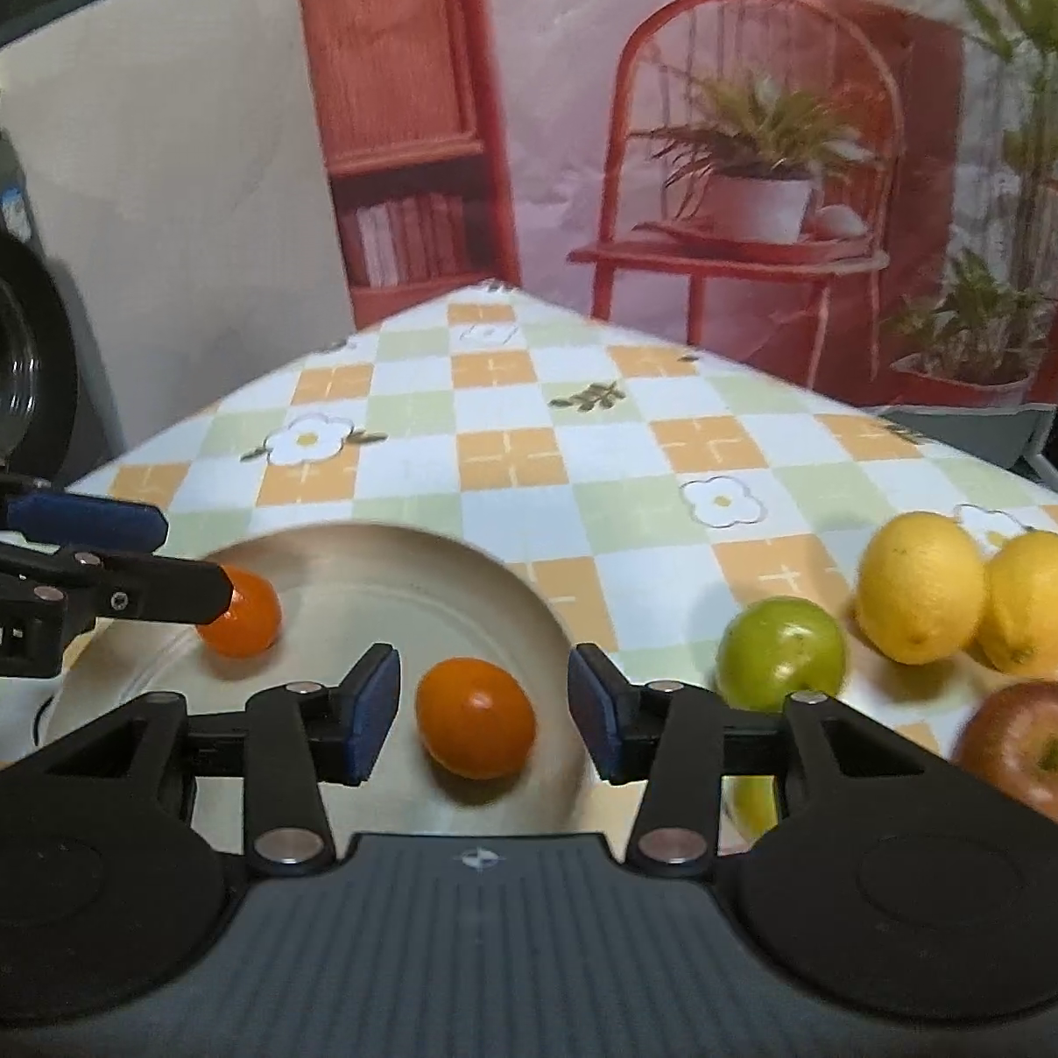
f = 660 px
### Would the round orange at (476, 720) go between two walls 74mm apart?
yes

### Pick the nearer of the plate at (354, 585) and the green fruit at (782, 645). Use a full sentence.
Depth-wise, of the plate at (354, 585) and the green fruit at (782, 645), the nearer is the green fruit.

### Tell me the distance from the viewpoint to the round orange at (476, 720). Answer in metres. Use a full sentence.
In camera coordinates, the round orange at (476, 720) has a depth of 0.185m.

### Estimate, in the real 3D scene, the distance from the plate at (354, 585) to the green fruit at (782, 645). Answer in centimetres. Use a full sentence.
Measured point to point, the plate at (354, 585) and the green fruit at (782, 645) are 16.9cm apart.

